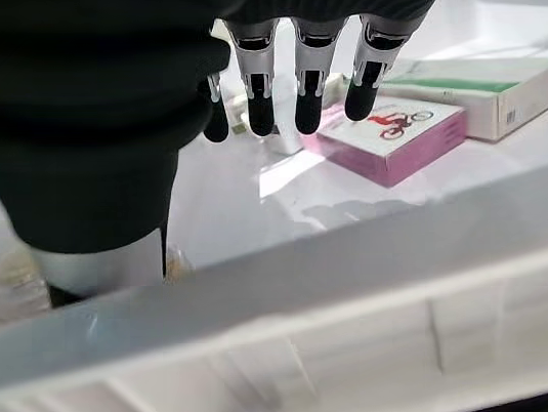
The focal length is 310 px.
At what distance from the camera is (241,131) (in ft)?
1.349

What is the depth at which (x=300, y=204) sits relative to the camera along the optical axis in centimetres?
23.7

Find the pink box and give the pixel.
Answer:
(392, 137)

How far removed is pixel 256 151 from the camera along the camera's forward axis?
13.57 inches

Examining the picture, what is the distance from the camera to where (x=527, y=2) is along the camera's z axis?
0.950ft

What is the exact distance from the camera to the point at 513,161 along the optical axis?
195 millimetres

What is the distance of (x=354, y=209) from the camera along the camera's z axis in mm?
212
